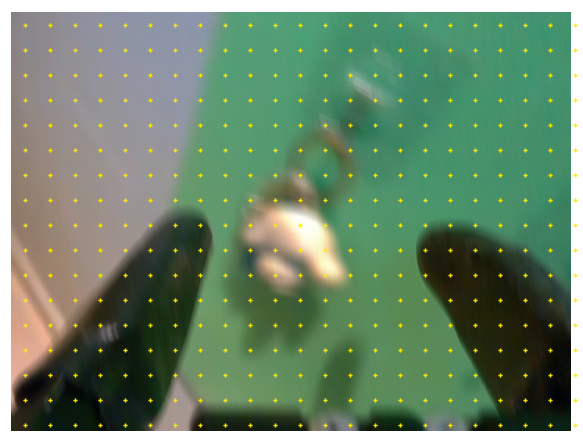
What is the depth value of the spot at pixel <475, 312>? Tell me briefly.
0.077 meters or so.

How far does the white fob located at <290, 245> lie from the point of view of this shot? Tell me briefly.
0.117 meters, roughly.

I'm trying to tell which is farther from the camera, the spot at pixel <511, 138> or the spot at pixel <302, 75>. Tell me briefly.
It's the spot at pixel <302, 75>.

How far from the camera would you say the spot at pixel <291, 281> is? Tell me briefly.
0.123 meters, roughly.

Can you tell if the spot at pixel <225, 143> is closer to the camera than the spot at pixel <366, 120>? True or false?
False

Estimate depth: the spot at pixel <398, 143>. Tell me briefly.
Its depth is about 0.119 meters.

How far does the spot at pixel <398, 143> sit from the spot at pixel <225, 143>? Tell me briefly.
About 0.084 meters, straight-line.

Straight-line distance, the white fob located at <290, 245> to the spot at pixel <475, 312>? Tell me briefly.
Just about 0.060 meters.

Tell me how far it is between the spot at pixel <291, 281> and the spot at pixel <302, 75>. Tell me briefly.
I get 0.077 meters.

